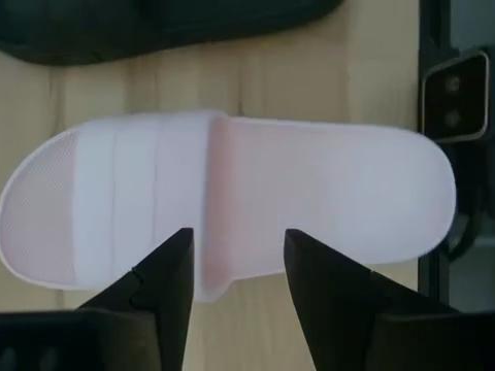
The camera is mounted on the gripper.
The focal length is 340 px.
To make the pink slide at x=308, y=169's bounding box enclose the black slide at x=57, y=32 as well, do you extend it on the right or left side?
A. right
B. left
B. left
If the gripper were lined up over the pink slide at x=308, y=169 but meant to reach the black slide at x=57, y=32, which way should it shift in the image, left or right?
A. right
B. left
B. left
